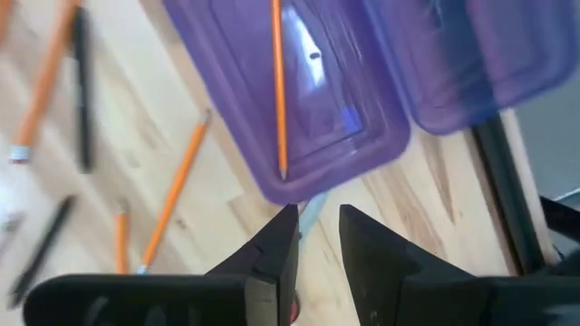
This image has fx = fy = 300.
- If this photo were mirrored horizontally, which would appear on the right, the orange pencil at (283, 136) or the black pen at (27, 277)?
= the black pen
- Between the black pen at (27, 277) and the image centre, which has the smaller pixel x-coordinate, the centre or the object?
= the object
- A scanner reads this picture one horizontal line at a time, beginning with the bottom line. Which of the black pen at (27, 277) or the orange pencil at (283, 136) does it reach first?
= the black pen
